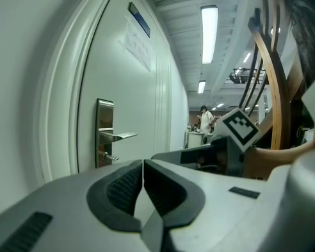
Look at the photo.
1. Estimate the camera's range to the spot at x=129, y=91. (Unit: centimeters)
Roughly 41.6 centimetres
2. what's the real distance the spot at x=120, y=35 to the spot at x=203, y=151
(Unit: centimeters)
Roughly 53.0 centimetres
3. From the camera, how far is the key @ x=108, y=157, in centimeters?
Roughly 31.6 centimetres
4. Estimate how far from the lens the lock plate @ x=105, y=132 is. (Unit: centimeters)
Roughly 29.8 centimetres
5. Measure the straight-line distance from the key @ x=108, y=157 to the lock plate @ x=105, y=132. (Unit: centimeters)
Roughly 9.4 centimetres
